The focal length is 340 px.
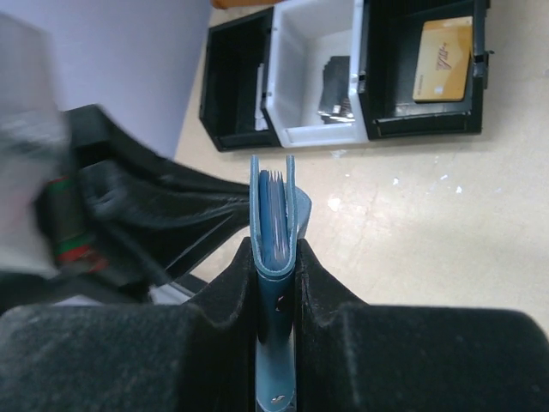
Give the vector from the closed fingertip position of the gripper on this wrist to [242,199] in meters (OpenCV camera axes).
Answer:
(-0.020, -0.022, 0.042)

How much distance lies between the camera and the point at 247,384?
0.071 metres

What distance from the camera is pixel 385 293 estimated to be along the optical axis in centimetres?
41.1

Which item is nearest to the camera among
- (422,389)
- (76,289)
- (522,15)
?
(422,389)

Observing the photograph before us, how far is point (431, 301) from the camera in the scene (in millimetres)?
383

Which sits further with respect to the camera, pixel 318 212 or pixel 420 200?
pixel 318 212

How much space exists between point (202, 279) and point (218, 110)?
27.9cm

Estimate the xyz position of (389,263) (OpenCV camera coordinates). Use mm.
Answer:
(134, 64, 413)

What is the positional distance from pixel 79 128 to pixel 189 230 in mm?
67

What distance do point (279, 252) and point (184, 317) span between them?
0.249ft

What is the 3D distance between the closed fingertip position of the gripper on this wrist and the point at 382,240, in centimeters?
30.0

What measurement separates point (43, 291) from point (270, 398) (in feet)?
0.347

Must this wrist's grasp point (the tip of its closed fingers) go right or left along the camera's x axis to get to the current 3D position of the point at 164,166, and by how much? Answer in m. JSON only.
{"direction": "left", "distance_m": 0.054}

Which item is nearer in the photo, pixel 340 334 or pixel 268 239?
pixel 340 334

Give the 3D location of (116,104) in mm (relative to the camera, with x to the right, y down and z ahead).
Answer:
(-265, -172, 540)

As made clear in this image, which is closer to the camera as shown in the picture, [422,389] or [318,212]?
[422,389]

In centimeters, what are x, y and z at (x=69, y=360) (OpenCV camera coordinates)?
(-2.0, 1.4, 3.1)

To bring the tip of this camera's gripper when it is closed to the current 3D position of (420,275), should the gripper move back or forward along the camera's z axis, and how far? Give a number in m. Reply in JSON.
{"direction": "forward", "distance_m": 0.243}

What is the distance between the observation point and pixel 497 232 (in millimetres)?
356

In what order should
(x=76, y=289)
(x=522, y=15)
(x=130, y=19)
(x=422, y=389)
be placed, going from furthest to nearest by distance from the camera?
(x=130, y=19) → (x=522, y=15) → (x=76, y=289) → (x=422, y=389)

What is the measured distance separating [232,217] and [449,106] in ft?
1.053

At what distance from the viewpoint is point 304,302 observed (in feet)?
0.269

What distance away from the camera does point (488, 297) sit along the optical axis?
13.96 inches

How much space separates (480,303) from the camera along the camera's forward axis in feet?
1.174

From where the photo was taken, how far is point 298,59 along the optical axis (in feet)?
1.576

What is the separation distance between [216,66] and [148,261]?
0.433 meters

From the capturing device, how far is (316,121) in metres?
0.478
